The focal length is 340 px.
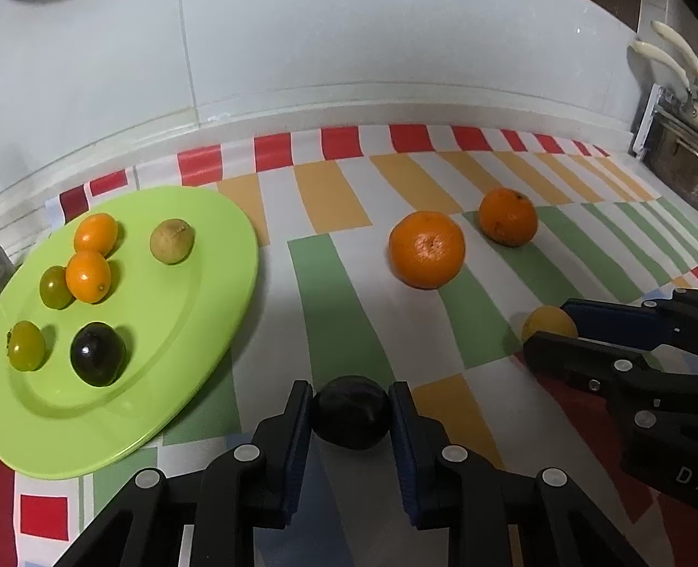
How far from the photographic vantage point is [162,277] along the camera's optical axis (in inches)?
6.99

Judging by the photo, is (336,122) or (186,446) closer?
(186,446)

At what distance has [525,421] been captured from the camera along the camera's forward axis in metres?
0.123

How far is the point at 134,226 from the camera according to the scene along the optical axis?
0.687 ft

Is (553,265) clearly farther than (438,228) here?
Yes

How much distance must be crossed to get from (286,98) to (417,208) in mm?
170

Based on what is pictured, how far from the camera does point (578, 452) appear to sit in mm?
109

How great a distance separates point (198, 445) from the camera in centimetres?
11.5

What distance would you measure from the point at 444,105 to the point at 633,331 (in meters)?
0.301

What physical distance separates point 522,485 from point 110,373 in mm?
166

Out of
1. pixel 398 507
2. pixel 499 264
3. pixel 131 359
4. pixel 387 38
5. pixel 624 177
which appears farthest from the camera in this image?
pixel 624 177

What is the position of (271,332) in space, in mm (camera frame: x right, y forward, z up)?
(-37, 157, -23)

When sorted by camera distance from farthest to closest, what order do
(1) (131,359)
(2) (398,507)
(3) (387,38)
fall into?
(3) (387,38), (1) (131,359), (2) (398,507)

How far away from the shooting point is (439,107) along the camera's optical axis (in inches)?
12.51

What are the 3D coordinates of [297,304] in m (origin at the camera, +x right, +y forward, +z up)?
(-0.026, 0.170, -0.010)

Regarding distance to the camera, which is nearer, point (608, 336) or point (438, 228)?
point (608, 336)

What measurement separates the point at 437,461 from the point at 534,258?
0.173 metres

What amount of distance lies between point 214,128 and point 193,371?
0.777 ft

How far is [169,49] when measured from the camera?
208 millimetres

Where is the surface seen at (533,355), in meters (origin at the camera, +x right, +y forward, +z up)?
(0.078, 0.123, -0.029)

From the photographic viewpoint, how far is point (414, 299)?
0.172 m

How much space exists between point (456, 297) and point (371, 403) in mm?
90

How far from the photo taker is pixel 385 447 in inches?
4.63
